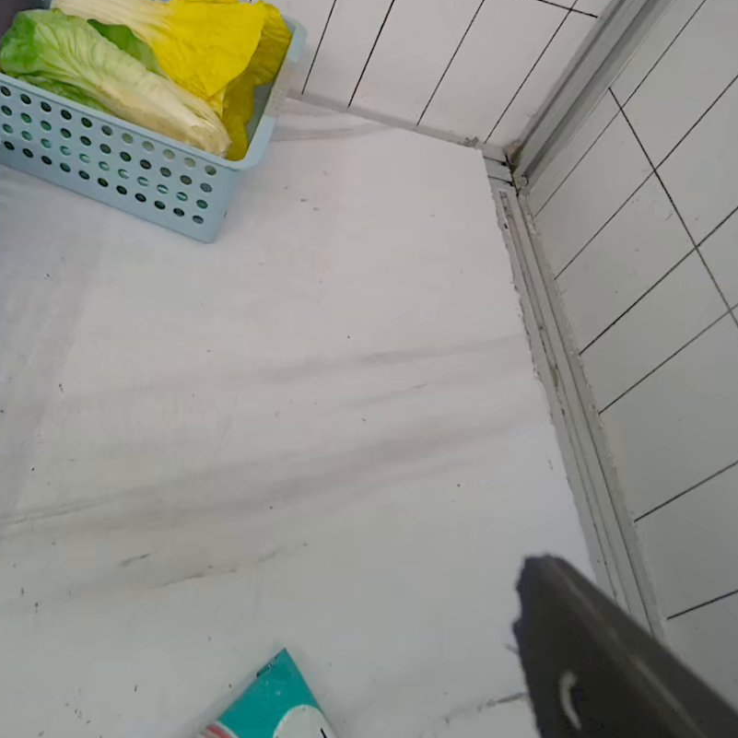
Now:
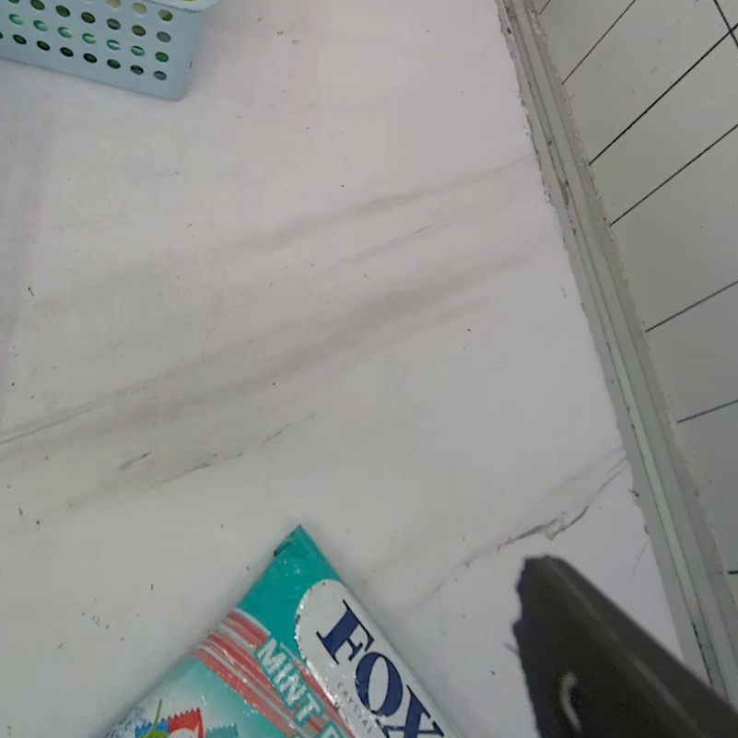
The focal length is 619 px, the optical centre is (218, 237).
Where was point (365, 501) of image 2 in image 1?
[348, 637]
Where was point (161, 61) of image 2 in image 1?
[201, 207]
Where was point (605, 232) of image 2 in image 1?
[594, 419]
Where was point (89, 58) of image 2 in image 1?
[140, 198]
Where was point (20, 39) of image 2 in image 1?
[85, 174]
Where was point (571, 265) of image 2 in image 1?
[558, 440]
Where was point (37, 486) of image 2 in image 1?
[40, 569]
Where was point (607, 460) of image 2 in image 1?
hidden
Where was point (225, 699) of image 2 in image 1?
out of view
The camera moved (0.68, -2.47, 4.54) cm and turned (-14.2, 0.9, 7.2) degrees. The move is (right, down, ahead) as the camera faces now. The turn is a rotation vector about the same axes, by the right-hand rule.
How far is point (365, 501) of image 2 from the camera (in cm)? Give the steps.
In image 1: (348, 637)
Lens distortion: small, but non-square pixels can throw off triangulation
Depth ≈ 30.9 cm
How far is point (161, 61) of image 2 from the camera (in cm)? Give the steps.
In image 1: (201, 207)
Lens distortion: small, but non-square pixels can throw off triangulation
Depth ≈ 37.7 cm
